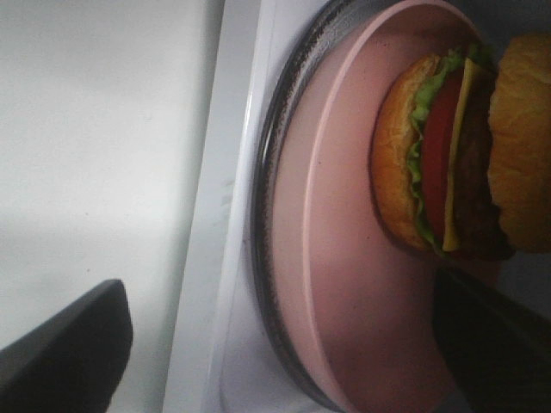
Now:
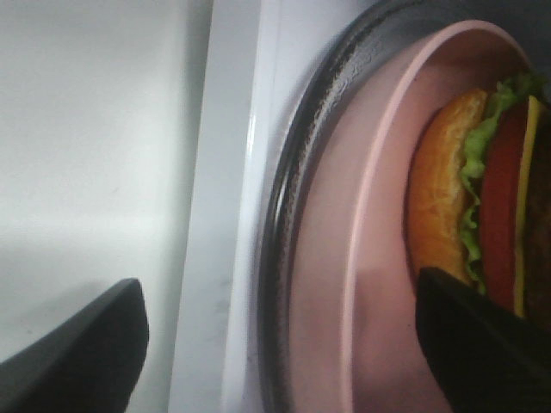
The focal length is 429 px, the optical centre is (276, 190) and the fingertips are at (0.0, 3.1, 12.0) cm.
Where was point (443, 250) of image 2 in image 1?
[394, 176]
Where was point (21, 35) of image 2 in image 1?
out of view
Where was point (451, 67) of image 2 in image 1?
[416, 36]
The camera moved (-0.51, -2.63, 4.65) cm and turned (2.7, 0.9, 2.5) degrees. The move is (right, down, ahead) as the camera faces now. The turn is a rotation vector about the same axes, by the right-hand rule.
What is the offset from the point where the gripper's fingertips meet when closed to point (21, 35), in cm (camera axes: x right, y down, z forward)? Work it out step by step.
Same point in image 1: out of view, so can't triangulate
Estimated depth ≈ 11.6 cm
Right of the camera = (x − centre x) × depth ÷ focal length = (21 − 276) × 11.6 ÷ 429 = -6.9 cm
Down from the camera = (y − centre y) × depth ÷ focal length = (35 − 190) × 11.6 ÷ 429 = -4.2 cm
From the fingertips = (right, down, depth) − fingertips = (-6.9, -4.2, 11.6) − (0.0, 3.1, 12.0) = (-6.9, -7.3, -0.4) cm
Is that point where the fingertips would close? no
